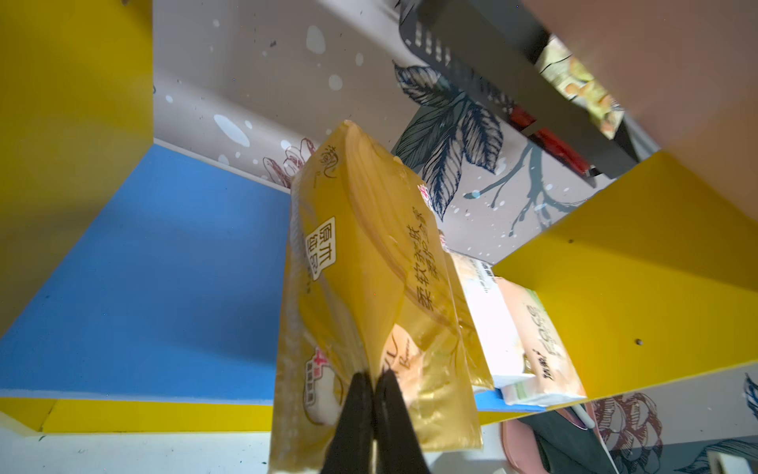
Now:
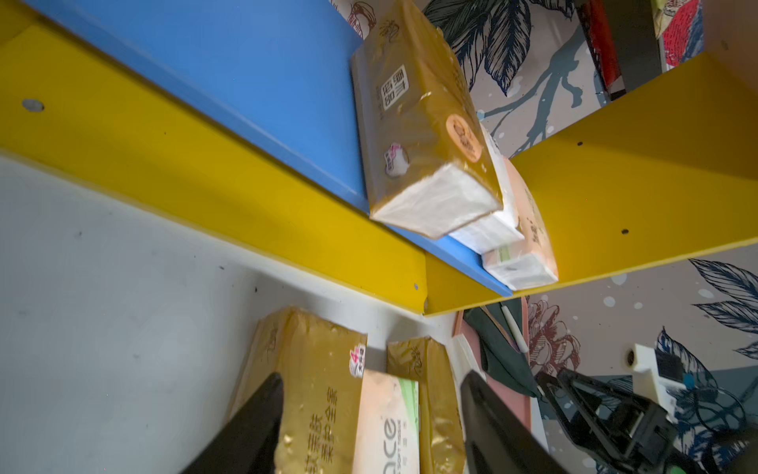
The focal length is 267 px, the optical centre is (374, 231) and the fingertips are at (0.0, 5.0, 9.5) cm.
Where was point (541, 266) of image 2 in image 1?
[560, 395]
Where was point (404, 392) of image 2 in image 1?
out of view
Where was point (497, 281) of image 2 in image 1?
[524, 406]
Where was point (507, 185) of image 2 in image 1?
[506, 321]
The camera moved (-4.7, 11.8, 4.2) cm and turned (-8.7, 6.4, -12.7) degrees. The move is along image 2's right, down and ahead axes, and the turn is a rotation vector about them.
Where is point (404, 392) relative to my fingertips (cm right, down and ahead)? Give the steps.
In image 1: out of view, so can't triangulate
Estimated depth ~ 27.1 cm
Right of the camera ~ 3.1 cm
Down from the camera ~ 15.3 cm
Offset = (right, down, depth) - fingertips = (3.1, 15.3, 27.1) - (0.0, 5.0, 9.5) = (3.1, 10.3, 17.6) cm
Between the fingers? no
